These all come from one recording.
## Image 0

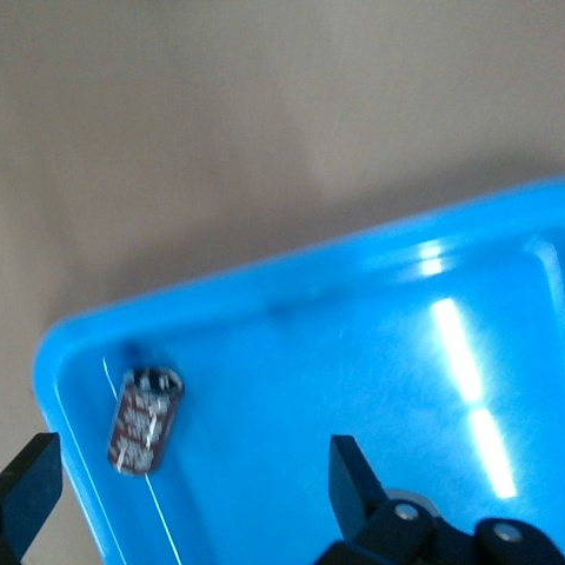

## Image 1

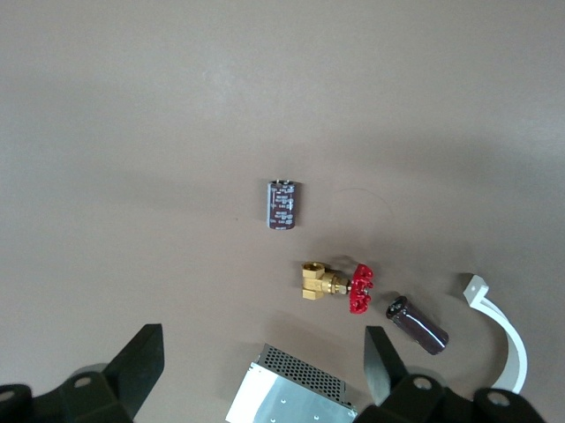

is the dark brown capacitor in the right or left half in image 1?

Right.

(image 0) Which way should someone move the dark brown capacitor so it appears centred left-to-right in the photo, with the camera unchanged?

Right.

